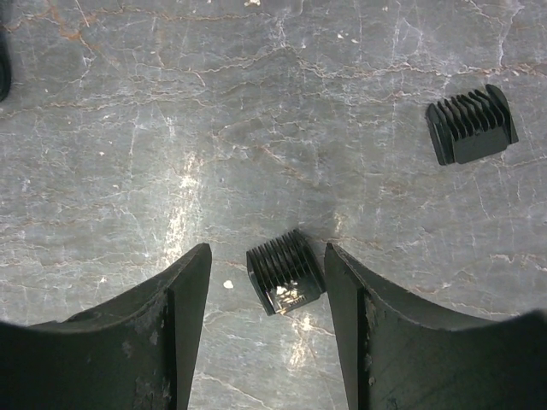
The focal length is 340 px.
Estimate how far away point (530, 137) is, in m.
0.223
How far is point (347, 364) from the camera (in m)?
0.111
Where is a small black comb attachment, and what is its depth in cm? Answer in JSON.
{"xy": [285, 272], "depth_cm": 23.5}
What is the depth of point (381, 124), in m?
0.231
